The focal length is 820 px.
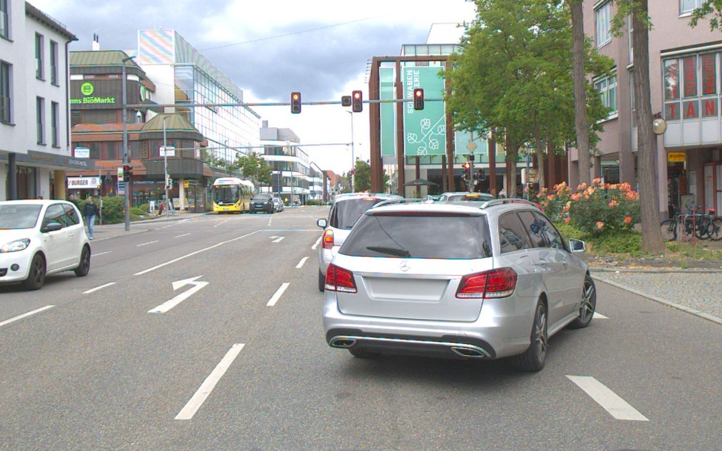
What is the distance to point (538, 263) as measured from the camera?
731cm

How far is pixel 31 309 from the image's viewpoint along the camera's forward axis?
11.2 m

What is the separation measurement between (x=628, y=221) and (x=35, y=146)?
105 ft

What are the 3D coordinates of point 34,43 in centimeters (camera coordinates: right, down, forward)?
(-1663, -888, 4203)

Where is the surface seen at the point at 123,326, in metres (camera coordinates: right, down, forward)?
(-2.81, 1.14, 9.87)

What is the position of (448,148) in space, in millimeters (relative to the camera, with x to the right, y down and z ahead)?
(7867, -6674, 73962)

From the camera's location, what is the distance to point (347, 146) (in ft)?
235

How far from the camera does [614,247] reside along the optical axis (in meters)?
20.5

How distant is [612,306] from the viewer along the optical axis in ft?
39.9

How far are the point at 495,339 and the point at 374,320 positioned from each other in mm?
1011

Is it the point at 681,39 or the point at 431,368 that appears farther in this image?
the point at 681,39

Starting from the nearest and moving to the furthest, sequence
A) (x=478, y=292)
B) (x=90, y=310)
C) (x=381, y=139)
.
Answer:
(x=478, y=292), (x=90, y=310), (x=381, y=139)

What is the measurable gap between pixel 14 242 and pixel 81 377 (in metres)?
7.67

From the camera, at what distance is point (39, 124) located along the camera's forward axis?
4336cm

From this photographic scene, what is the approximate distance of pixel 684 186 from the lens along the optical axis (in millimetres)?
39117

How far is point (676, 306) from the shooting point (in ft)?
39.9

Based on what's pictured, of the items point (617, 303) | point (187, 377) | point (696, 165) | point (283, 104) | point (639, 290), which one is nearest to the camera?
point (187, 377)

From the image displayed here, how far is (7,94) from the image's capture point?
3321cm

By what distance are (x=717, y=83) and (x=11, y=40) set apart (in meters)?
28.8

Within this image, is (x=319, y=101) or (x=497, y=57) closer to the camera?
(x=497, y=57)

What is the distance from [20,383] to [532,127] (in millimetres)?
27754

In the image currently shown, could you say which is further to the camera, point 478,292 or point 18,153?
point 18,153

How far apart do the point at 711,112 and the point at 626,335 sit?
2800 centimetres
